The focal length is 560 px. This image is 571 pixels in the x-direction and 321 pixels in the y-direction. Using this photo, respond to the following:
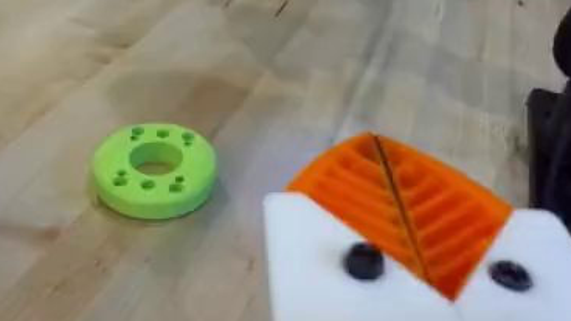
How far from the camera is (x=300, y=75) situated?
555 mm

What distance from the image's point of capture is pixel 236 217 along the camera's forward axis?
0.394 metres

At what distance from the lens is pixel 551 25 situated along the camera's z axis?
72.2 cm

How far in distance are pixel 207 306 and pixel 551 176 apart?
0.281 meters

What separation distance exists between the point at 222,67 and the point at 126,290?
0.272m

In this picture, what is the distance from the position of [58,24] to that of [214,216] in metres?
0.318

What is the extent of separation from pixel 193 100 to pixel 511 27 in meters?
0.426

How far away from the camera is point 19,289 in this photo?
0.325m

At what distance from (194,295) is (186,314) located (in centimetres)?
1.3

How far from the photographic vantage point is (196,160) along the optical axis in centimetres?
40.3

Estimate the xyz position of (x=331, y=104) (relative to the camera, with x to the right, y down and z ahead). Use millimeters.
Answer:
(41, -51, 520)

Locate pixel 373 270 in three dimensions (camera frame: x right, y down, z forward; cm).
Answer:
(1.7, 2.1, 11.3)

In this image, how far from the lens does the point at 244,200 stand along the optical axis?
1.337 ft

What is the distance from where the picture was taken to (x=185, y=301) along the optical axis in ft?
1.103

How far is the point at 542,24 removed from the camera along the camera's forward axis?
723 mm

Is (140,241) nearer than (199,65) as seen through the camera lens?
Yes

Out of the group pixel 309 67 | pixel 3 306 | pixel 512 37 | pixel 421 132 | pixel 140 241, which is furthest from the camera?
pixel 512 37

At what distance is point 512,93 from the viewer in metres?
0.578

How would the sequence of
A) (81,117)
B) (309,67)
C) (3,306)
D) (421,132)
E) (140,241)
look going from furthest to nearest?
1. (309,67)
2. (421,132)
3. (81,117)
4. (140,241)
5. (3,306)

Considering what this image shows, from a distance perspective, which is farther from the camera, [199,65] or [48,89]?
[199,65]

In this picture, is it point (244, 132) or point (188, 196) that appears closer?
point (188, 196)

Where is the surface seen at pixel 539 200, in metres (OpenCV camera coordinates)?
(0.188, 0.029, 0.441)

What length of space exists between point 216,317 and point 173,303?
0.089 feet
